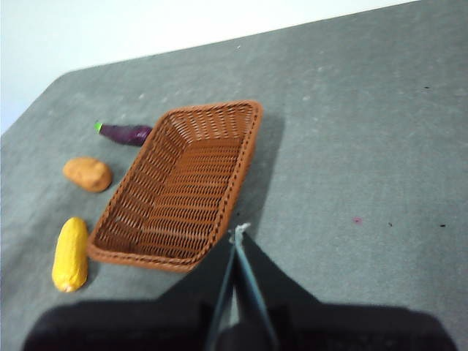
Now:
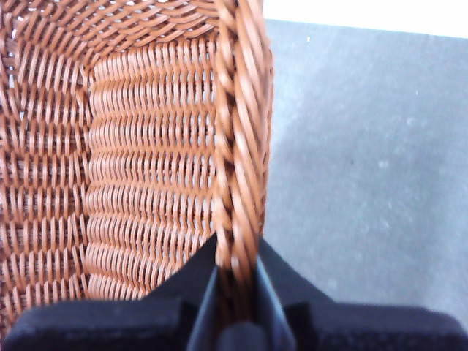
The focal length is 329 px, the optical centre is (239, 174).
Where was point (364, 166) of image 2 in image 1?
[289, 103]
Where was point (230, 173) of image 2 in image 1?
moved
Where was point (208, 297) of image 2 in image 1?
on the gripper
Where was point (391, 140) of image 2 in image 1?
[306, 83]
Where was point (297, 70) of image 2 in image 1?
[231, 64]
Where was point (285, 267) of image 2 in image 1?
on the gripper
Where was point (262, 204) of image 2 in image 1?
moved
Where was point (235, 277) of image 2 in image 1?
on the gripper
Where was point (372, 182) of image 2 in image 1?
[297, 110]
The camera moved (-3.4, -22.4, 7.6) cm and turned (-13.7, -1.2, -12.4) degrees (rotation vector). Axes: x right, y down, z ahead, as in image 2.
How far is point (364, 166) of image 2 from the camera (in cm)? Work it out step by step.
Same point in image 1: (289, 103)
Lens distortion: small
Corrected for the turn = (289, 103) rotated by (13.7, 1.2, 12.4) degrees = (325, 29)
Disparity in y = 29 − 166 = -137 px
Pixels from centre = 29 − 174 = -145 px
Depth = (focal length × move down − pixels from centre × move ahead) ÷ disparity = (329 × (-22.4) − (-145) × 7.6) ÷ (-137) = (-7369.6 − (-1102)) ÷ (-137) = -6267.6 ÷ (-137) = 45.7 cm
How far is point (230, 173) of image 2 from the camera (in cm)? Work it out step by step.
Same point in image 1: it moved, so can't triangulate
Estimated depth ≈ 10.2 cm
